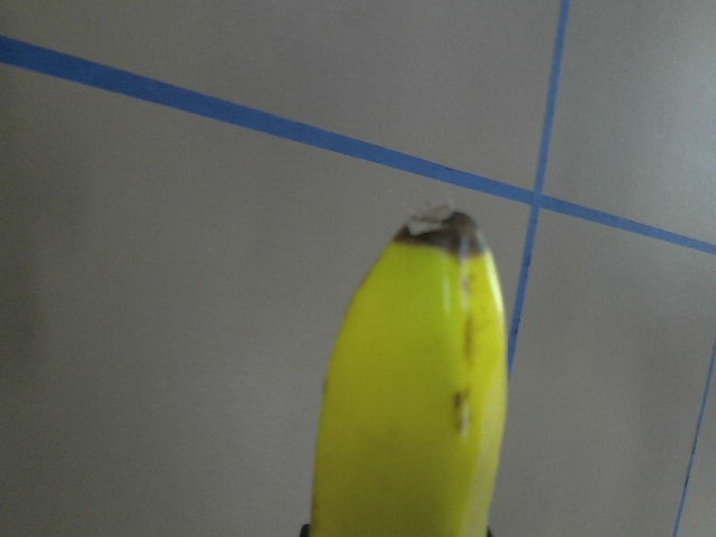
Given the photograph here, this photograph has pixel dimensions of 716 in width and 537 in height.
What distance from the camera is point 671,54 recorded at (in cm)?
47.5

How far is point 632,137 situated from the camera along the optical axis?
458mm

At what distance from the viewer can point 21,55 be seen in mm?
202

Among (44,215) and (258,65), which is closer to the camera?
(44,215)

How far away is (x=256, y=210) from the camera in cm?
26.8

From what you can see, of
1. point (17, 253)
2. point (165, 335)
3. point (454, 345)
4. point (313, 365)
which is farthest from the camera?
point (313, 365)

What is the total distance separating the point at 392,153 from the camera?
0.312 m

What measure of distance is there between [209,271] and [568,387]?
0.347 meters

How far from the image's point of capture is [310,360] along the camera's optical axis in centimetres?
30.1

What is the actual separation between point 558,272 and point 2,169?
1.247ft

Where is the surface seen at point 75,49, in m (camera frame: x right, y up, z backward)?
(-0.116, 0.090, -0.212)

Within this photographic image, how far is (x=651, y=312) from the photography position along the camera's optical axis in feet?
1.735

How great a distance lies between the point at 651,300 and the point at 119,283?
0.499 meters

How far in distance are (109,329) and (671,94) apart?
20.26 inches

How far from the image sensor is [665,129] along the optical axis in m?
0.488

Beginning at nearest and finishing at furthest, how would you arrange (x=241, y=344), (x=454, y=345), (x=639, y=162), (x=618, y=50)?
(x=454, y=345)
(x=241, y=344)
(x=618, y=50)
(x=639, y=162)

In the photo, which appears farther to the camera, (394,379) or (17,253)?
(17,253)

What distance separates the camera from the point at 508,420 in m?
0.419

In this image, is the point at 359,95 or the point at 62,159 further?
the point at 359,95

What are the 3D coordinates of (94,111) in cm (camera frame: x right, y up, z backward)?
(-11.2, 6.7, -21.9)

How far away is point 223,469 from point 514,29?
1.095 feet

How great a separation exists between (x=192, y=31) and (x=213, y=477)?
223 mm

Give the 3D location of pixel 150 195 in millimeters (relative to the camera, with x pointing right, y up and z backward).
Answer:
(-95, 35, -238)
